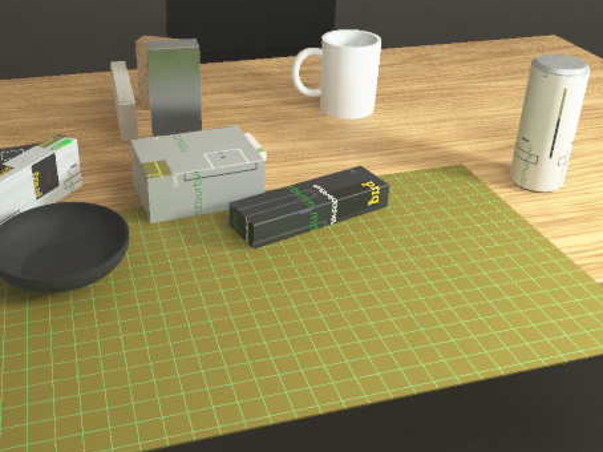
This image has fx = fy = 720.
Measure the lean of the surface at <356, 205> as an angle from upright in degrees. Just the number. 0
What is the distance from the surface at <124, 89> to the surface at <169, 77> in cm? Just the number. 12.9
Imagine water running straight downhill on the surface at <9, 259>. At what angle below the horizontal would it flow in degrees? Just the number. 33
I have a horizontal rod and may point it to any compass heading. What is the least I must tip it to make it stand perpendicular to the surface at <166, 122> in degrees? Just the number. 0
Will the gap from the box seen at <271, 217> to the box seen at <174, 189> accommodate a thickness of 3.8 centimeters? no
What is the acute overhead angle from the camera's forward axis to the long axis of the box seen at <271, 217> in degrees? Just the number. 56
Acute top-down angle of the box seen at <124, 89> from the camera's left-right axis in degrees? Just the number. 73
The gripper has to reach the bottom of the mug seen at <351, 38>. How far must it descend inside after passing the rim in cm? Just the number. 8.4
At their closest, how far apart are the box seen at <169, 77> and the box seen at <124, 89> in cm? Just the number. 4.0
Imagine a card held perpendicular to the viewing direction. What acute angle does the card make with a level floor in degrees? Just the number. 57
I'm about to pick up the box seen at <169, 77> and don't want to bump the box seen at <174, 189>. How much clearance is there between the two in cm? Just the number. 2.8
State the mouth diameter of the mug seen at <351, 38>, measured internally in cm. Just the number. 6.3
